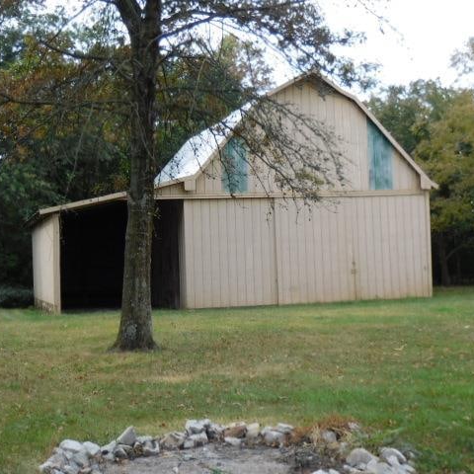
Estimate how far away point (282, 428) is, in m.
6.020
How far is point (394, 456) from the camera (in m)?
5.469
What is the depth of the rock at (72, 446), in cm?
565.6
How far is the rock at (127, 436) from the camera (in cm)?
578.5
